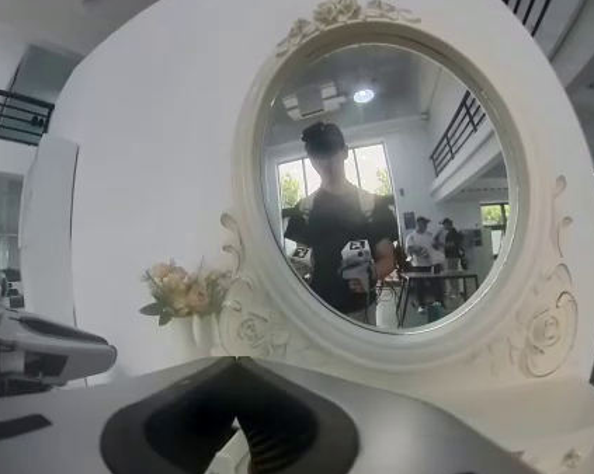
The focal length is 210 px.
Of the spot at [214, 225] and the spot at [402, 366], the one farther from the camera is the spot at [214, 225].
In camera coordinates, the spot at [212, 100] has a depth of 44 centimetres.
Relative to the camera, the spot at [101, 292] sits at a depth of 60 centimetres.
From where the picture was taken, the spot at [54, 233] is about 68 centimetres away.
The depth of the spot at [180, 174] is 45 centimetres.
